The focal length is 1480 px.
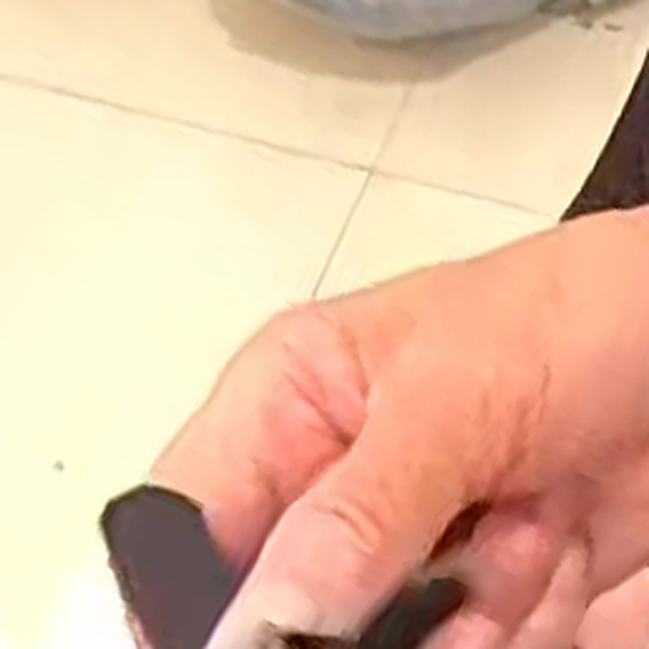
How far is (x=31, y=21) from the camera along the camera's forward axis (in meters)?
1.038

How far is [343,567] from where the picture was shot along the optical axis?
0.737ft

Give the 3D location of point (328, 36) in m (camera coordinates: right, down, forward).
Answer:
(0.002, -0.193, 0.989)

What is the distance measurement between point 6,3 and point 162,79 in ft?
0.446

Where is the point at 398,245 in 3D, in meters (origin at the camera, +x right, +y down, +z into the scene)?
(0.047, -0.050, 0.930)

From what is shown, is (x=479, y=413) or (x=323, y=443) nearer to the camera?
(x=479, y=413)

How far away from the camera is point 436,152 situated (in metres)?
0.962

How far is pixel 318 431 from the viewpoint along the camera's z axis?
254 mm

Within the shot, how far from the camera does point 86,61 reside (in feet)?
3.337

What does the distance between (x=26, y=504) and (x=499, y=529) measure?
0.618m

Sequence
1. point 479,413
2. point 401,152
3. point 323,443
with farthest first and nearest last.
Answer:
point 401,152
point 323,443
point 479,413

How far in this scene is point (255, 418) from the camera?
9.94 inches

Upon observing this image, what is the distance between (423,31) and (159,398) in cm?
30.2

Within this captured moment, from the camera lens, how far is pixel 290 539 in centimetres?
22.7

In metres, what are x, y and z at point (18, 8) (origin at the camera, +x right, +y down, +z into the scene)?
(-0.211, -0.220, 1.044)

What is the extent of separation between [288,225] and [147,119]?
13.3 cm

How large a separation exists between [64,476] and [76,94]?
11.47 inches

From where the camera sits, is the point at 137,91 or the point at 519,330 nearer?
the point at 519,330

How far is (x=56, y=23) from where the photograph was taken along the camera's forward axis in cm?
103.6

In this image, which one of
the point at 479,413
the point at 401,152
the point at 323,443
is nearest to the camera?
the point at 479,413

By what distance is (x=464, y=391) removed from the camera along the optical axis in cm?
22.9

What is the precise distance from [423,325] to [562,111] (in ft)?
2.567
